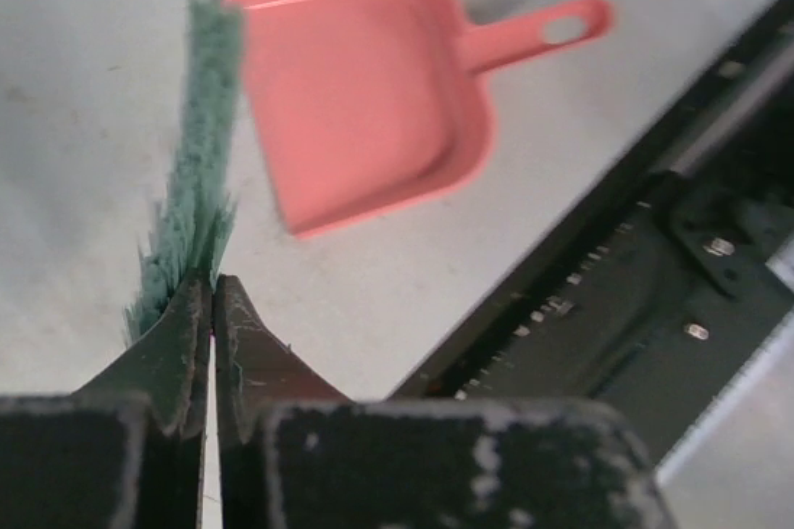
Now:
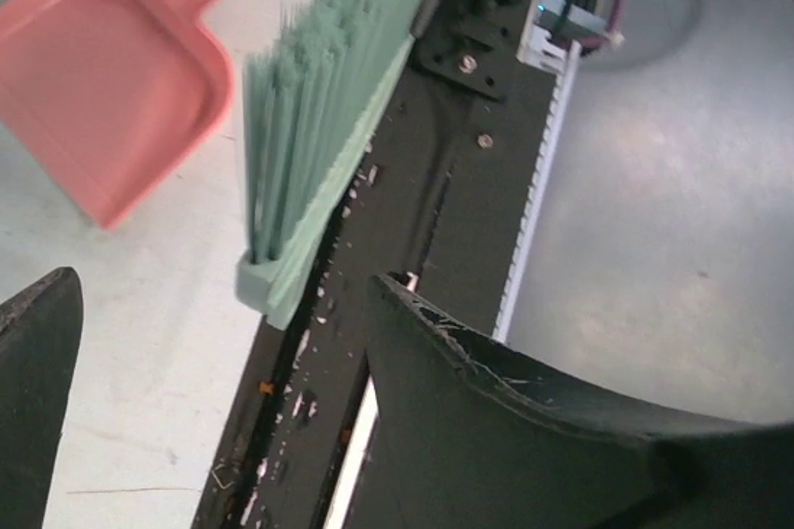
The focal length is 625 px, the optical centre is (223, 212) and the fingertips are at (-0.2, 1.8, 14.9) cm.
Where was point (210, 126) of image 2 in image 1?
[444, 188]
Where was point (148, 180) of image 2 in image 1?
[357, 210]
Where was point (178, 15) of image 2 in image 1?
[461, 63]
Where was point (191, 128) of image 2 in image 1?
[416, 177]
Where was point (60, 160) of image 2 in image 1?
[279, 146]
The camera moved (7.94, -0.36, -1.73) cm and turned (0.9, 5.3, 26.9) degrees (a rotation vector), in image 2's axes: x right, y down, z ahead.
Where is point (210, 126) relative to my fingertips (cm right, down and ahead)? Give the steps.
Same point in image 1: (444, 188)
Lens distortion: small
Without the rotation = (444, 188) rotated by (-0.9, -5.3, -26.9) degrees = (351, 116)
Shift in x = 351 - 210 = 141 px
Pixels from centre = 351 - 223 = 128 px
Depth = (focal length × move right - pixels from centre × move ahead) / shift = (625 × 7.94 - 128 × (-1.73)) / 141 = (4962.5 - (-221.44)) / 141 = 5183.94 / 141 = 36.8 cm
Right of the camera = (x - centre x) × depth / focal length = (210 - 223) × 36.8 / 625 = -0.8 cm
Down from the camera = (y - centre y) × depth / focal length = (126 - 212) × 36.8 / 625 = -5.1 cm
From the fingertips = (right, down, depth) - fingertips = (-0.8, -5.1, 36.8) - (-0.2, 1.8, 14.9) = (-0.6, -6.9, 21.9) cm
Between the fingers? no
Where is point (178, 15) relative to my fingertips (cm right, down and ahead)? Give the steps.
Same point in image 1: (461, 63)
Lens distortion: small
Without the rotation = (461, 63) rotated by (-0.9, -5.3, -26.9) degrees = (311, 1)
Shift in x = 311 - 178 = 133 px
Pixels from centre = 311 - 223 = 88 px
Depth = (focal length × move right - pixels from centre × move ahead) / shift = (625 × 7.94 - 88 × (-1.73)) / 133 = (4962.5 - (-152.24)) / 133 = 5114.74 / 133 = 38.5 cm
Right of the camera = (x - centre x) × depth / focal length = (178 - 223) × 38.5 / 625 = -2.8 cm
Down from the camera = (y - centre y) × depth / focal length = (15 - 212) × 38.5 / 625 = -12.1 cm
From the fingertips = (right, down, depth) - fingertips = (-2.8, -12.1, 38.5) - (-0.2, 1.8, 14.9) = (-2.6, -13.9, 23.6) cm
Between the fingers? no
